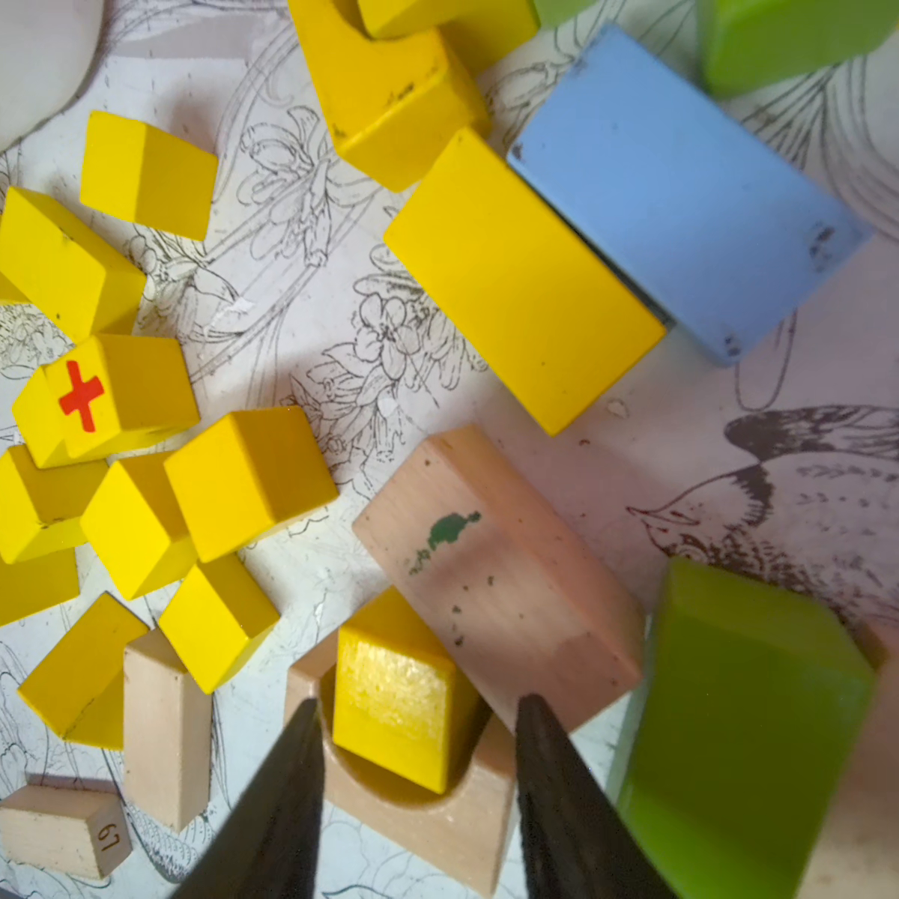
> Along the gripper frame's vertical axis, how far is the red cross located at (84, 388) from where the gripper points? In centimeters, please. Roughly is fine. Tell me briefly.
Move the gripper 3cm up.
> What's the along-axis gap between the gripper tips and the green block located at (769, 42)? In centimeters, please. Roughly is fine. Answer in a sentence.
Looking down the gripper's axis, the fingertips are behind the green block located at (769, 42) by 4cm.
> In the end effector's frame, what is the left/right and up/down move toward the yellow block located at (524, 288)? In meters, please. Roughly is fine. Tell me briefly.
The gripper should go 0.02m right and 0.07m up.
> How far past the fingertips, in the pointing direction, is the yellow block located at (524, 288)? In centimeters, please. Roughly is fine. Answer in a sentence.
Ignoring sideways offset, the yellow block located at (524, 288) is ahead of the fingertips along the gripper's axis by 5cm.
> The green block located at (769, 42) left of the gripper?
no
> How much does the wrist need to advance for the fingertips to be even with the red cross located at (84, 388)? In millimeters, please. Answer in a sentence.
The fingertips would come level with the red cross located at (84, 388) after a forward move of 79mm.
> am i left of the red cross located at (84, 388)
no
